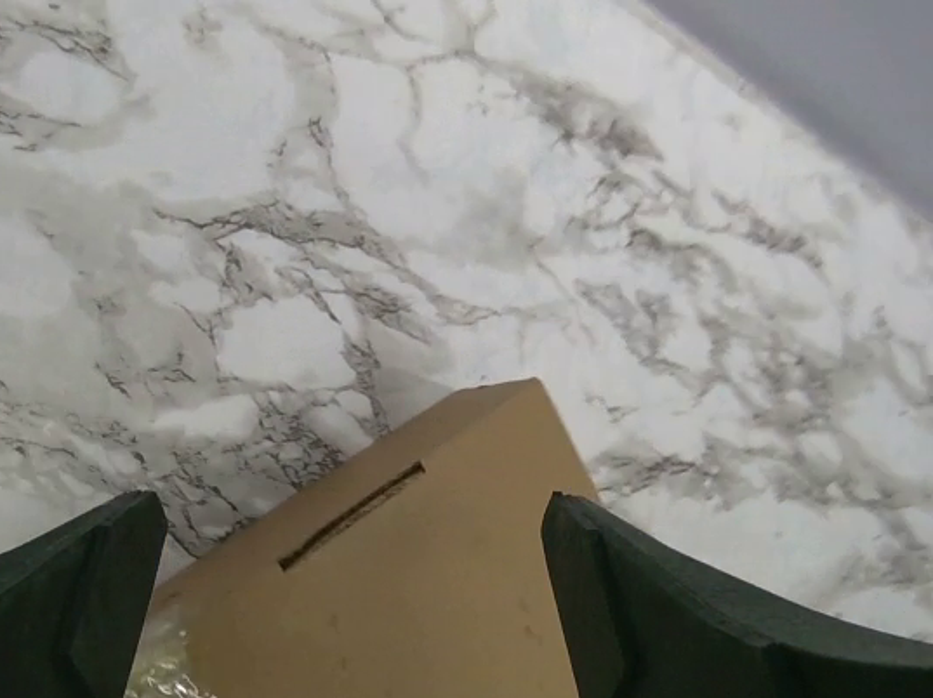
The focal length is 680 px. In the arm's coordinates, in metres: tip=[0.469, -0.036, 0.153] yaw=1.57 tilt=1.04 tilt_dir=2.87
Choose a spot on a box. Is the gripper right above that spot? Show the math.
Box: pixel (370, 632)
Where the gripper would land: (224, 505)
Error right in the picture ~ 0.037 m
Error up in the picture ~ -0.042 m
Picture right, in the arm's axes = (cos(yaw), sin(yaw)) = (cos(1.57), sin(1.57)) = (0.001, 1.000)
Picture up, in the arm's axes = (-sin(yaw), cos(yaw)) = (-1.000, 0.001)
Move = error right * picture right + error up * picture up = 0.037 * (0.001, 1.000) + (-0.042) * (-1.000, 0.001) = (0.042, 0.037) m
Goal = tip + move = (0.469, -0.036) + (0.042, 0.037) = (0.511, 0.001) m
Length of the move = sqrt(0.042**2 + 0.037**2) = 0.056 m
Lined up (within 0.02 m)? 0.056 >= 0.02, so no
